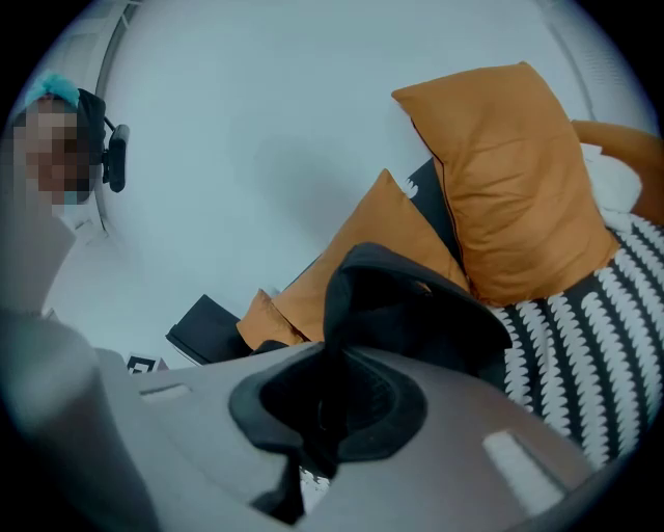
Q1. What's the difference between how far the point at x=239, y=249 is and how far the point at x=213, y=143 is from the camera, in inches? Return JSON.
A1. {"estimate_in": 10.2}

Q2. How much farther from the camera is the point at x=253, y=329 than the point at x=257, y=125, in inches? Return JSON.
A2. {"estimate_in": 14.4}

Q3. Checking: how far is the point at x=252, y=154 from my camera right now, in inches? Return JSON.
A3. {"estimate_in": 15.7}

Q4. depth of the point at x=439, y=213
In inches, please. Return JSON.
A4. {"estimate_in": 12.5}

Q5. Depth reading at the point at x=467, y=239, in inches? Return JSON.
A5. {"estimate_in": 10.5}

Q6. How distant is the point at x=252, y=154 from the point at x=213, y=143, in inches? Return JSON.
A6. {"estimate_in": 6.9}

